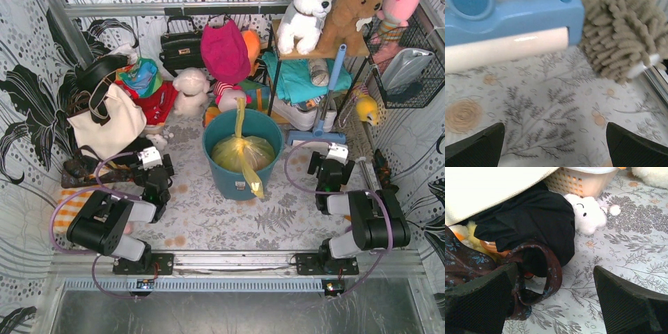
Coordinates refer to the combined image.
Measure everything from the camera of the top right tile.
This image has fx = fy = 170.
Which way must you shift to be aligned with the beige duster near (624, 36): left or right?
Right.
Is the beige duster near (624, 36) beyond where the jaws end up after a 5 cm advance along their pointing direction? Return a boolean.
True
